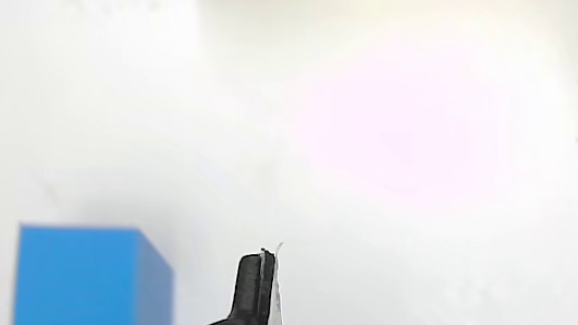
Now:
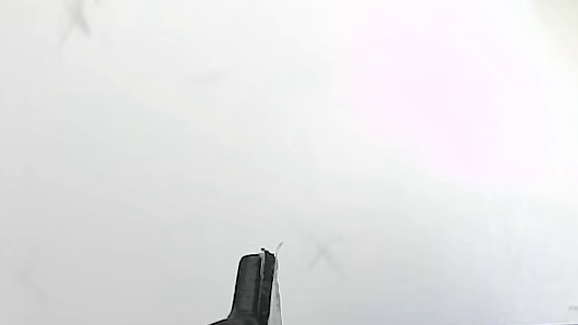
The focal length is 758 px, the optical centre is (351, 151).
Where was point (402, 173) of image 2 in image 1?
[86, 142]
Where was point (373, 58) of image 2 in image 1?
[83, 70]
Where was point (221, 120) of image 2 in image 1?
out of view
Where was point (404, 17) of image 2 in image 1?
[106, 43]
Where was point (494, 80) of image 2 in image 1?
[151, 80]
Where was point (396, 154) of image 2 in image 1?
[85, 130]
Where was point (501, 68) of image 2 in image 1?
[157, 72]
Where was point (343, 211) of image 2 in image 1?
[52, 164]
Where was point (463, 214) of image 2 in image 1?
[116, 166]
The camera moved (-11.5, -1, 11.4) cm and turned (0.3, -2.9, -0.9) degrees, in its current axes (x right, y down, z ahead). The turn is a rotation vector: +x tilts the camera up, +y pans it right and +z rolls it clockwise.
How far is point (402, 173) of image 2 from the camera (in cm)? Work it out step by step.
Match in image 1: (86, 142)
Lens distortion: too large to triangulate
Estimated depth ≈ 20.7 cm
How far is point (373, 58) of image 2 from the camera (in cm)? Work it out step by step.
Match in image 1: (83, 70)
Lens distortion: too large to triangulate
Estimated depth ≈ 22.4 cm
